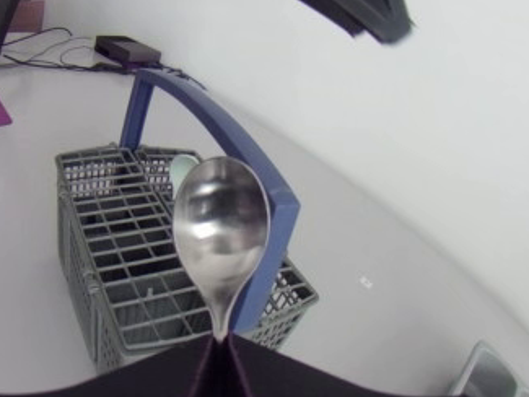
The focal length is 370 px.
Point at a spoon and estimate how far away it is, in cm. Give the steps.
Pixel: (223, 200)
Opposite edges: (176, 249), (264, 249)
Apparent span = 264 - 176 = 88 px
True span ≈ 2.4 cm
Depth = focal length × true span / apparent span = 370 × 2.4 / 88 = 10.1 cm
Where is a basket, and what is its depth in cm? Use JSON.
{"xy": [139, 306], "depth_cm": 21.4}
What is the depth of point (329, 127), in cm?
77.0
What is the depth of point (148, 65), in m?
1.003
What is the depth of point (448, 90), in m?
0.557
